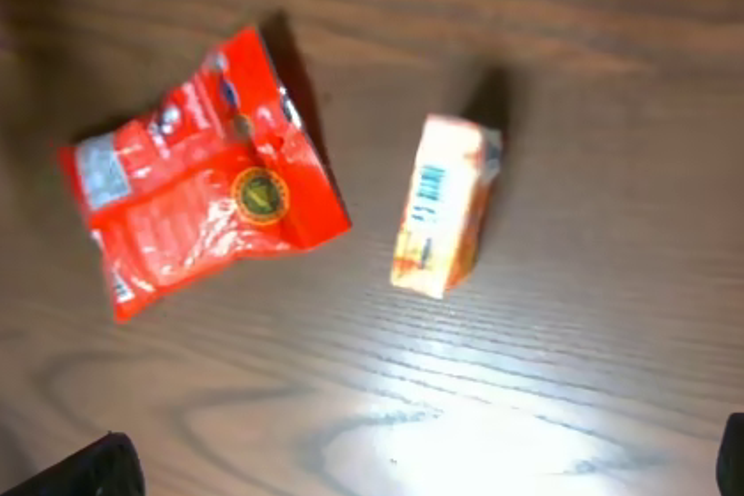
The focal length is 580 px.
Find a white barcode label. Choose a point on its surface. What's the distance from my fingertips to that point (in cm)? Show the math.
Where the fingertips would meet: pixel (415, 476), depth ≈ 9.5 cm
White barcode label: pixel (105, 181), depth ≈ 31.1 cm
Ahead = object depth - fingertip depth = 31.1 - 9.5 = 21.6 cm
Right of the fingertips ≈ -16.9 cm
Down from the fingertips ≈ -8.0 cm
Total distance = sqrt(ahead^2 + right^2 + down^2) = sqrt(21.6^2 + (-16.9)^2 + (-8.0)^2) = 28.6 cm
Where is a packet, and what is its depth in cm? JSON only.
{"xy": [202, 186], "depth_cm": 29.0}
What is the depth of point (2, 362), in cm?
40.3
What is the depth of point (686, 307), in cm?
26.0
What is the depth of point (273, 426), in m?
0.341
